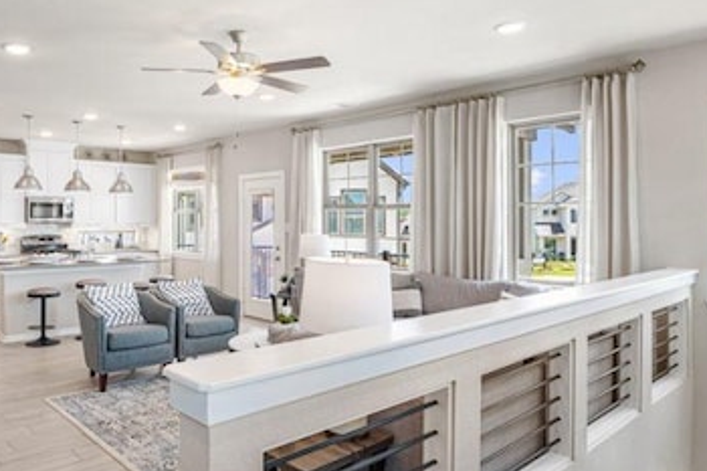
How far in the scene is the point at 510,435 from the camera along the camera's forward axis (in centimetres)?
253

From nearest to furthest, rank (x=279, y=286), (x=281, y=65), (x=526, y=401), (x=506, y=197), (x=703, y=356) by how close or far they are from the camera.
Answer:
1. (x=526, y=401)
2. (x=281, y=65)
3. (x=703, y=356)
4. (x=506, y=197)
5. (x=279, y=286)

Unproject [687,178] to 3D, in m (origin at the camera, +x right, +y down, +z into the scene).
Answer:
(2.36, -0.43, 4.47)

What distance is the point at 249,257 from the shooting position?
797cm

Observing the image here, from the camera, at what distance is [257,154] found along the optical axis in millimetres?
7731

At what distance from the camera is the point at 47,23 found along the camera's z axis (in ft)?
10.2

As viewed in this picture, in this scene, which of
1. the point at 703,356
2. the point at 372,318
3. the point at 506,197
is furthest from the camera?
the point at 506,197

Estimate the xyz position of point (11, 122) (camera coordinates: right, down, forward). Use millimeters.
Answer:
(-4678, -1545, 6411)

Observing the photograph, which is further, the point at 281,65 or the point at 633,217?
the point at 633,217

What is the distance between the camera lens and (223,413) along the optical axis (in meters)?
1.19

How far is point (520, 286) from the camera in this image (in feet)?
16.3

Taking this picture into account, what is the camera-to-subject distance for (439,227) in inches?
224

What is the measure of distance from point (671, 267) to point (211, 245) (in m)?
6.08

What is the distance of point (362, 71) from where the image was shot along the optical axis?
476 cm

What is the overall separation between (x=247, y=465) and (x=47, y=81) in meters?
4.61

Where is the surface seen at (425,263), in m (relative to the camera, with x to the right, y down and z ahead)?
(0.67, 0.28, 5.83)

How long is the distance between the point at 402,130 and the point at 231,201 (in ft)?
10.7

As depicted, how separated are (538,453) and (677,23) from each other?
119 inches

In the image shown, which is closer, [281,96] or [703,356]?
[703,356]

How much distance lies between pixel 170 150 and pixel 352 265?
8.15 meters

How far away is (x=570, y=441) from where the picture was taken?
2.70 m

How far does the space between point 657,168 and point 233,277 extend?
5.63 metres

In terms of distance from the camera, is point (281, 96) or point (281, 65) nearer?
point (281, 65)
